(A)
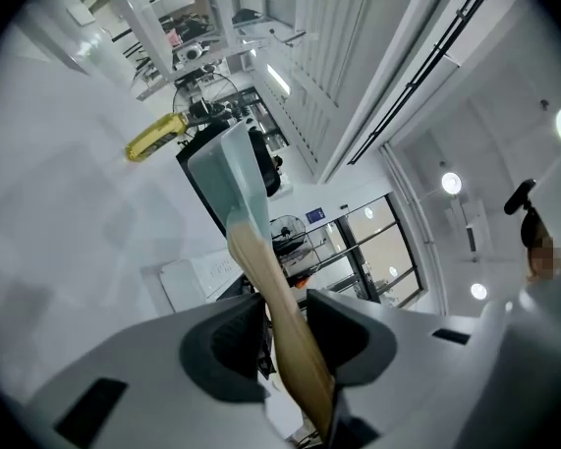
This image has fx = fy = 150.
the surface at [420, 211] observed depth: 10 feet
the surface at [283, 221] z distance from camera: 12 feet
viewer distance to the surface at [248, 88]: 14 feet
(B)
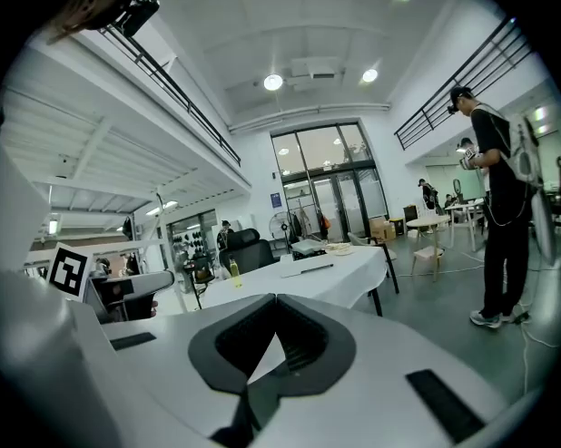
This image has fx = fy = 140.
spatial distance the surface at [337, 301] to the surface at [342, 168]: 16 feet
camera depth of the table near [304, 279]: 2 feet
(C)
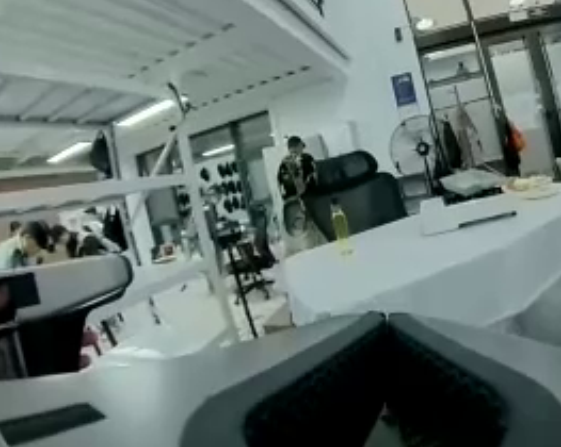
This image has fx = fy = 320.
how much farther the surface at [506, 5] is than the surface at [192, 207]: 5 feet
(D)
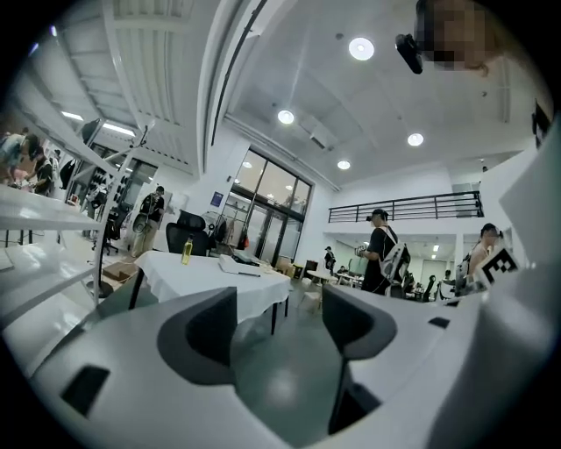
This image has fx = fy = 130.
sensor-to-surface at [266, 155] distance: 17 feet
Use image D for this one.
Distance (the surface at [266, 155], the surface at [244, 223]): 10 feet
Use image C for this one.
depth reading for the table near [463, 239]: 3 feet
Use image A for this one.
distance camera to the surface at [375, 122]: 5 feet
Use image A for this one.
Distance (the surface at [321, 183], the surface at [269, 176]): 11 feet
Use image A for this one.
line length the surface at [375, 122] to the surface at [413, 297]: 18 feet
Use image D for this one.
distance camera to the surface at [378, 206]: 15 feet
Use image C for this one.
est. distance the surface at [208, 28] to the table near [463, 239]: 10 feet
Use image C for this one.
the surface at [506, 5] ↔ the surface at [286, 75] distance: 11 feet
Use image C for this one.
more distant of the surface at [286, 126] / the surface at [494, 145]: the surface at [286, 126]
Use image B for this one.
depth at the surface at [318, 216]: 14 feet
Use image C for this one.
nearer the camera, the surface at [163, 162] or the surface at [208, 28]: the surface at [163, 162]
